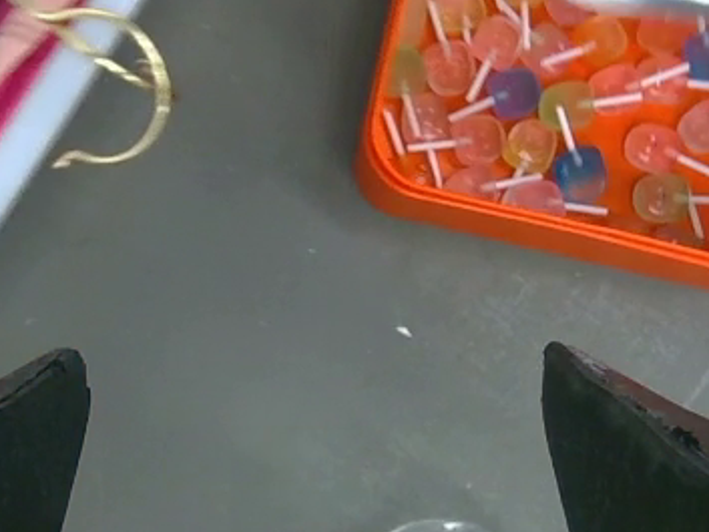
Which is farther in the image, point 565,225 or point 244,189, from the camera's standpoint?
point 244,189

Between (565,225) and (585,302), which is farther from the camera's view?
(585,302)

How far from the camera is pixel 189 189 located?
33.3 cm

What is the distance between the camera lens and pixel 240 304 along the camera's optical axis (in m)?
0.331

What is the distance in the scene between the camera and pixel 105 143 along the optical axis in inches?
13.02

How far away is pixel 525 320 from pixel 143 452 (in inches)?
6.73

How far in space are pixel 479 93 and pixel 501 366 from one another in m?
0.117

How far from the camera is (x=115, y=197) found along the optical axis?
330 mm

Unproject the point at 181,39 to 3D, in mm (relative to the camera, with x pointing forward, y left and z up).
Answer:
(337, 75, 99)

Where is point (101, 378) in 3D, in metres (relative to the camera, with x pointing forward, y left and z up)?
(0.324, 0.107, -0.047)

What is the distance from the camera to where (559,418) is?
5.54 inches

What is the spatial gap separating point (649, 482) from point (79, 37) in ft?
0.643

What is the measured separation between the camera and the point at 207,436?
1.070 ft

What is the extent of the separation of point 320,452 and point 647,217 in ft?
0.561

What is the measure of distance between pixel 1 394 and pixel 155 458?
22.0 cm

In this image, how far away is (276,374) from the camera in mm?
330

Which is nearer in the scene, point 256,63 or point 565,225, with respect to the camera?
point 565,225

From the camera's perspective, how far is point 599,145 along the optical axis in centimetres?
34.3

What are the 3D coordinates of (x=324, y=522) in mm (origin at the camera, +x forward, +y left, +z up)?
(327, 13, -107)

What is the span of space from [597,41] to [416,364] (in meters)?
0.160

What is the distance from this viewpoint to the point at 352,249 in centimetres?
33.7
